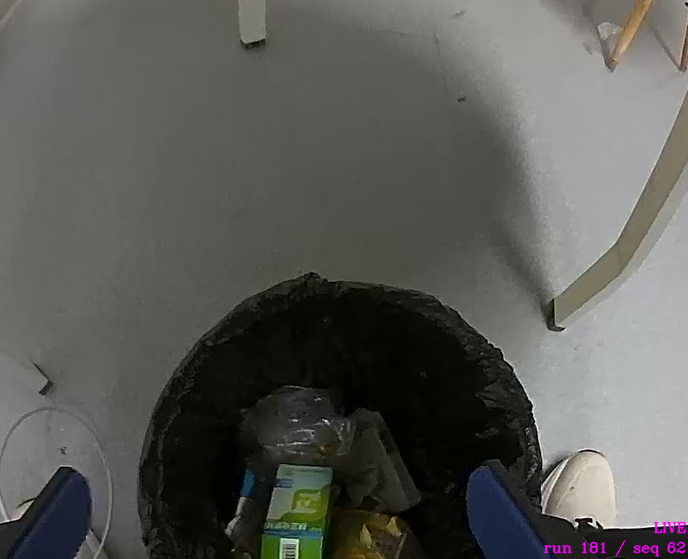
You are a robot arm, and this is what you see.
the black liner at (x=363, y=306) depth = 13.7 in.
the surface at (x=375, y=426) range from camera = 19.2 in.
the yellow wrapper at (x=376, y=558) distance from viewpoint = 13.4 in.
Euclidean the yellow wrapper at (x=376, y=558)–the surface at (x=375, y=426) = 6.3 in.
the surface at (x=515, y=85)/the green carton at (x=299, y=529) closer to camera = The green carton at (x=299, y=529).
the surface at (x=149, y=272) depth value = 23.8 in.
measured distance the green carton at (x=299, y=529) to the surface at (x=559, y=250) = 21.8 in.
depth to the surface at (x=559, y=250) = 27.7 in.
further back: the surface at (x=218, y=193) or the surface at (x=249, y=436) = The surface at (x=218, y=193).
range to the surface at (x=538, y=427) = 22.8 in.
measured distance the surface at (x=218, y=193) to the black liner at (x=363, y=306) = 15.5 in.
